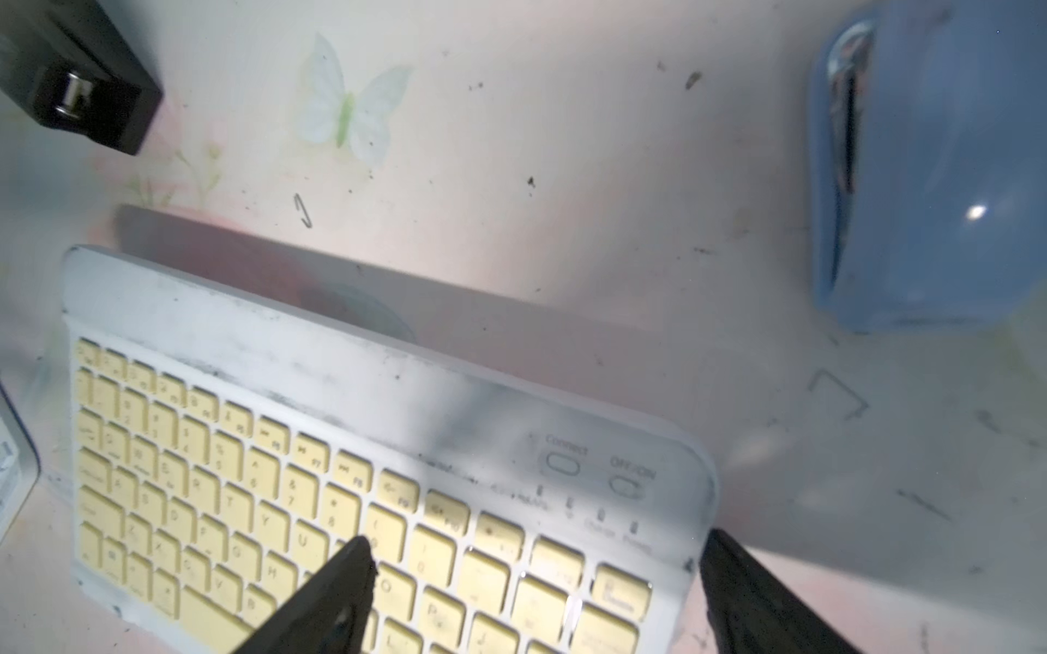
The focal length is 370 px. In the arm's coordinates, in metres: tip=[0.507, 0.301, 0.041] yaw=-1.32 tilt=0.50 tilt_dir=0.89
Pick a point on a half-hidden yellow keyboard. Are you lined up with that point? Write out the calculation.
Half-hidden yellow keyboard: at (270, 432)
Going straight down, the gripper lands at: (535, 538)
Gap right in the picture ≈ -0.093 m
Gap up in the picture ≈ 0.019 m
Picture right, in the arm's axes = (cos(yaw), sin(yaw)) = (cos(-1.32), sin(-1.32)) = (0.248, -0.969)
Picture up, in the arm's axes = (-sin(yaw), cos(yaw)) = (0.969, 0.248)
Move = gap right × picture right + gap up × picture up = -0.093 × (0.248, -0.969) + 0.019 × (0.969, 0.248) = (-0.005, 0.095) m
Target = tip + move = (0.507, 0.301) + (-0.005, 0.095) = (0.502, 0.396) m
Distance to move = √((-0.005)² + 0.095²) = 0.095 m
Lined up (within 0.02 m)? 0.095 ≥ 0.02, so no
